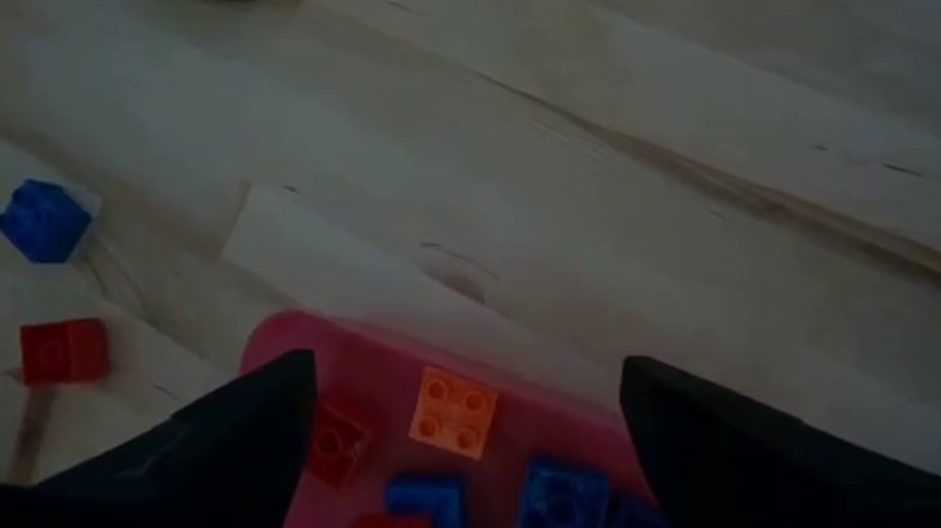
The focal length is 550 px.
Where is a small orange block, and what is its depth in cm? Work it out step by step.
Location: (457, 401)
Edge pixels: (418, 401), (489, 424)
Apparent span = √((489 − 418)² + (424 − 401)²) = 75 px
Physical span ≈ 3.1 cm
Depth = focal length × physical span ÷ apparent span = 550 × 3.1 ÷ 75 = 22.7 cm
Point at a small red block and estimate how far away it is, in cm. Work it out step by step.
Location: (65, 347)
Edge pixels: (62, 322), (67, 383)
Apparent span = √((67 − 62)² + (383 − 322)²) = 61 px
Physical span ≈ 3.1 cm
Depth = focal length × physical span ÷ apparent span = 550 × 3.1 ÷ 61 = 28.0 cm
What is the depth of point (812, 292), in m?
0.216
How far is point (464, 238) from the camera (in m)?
0.250
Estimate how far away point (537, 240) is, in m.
0.242
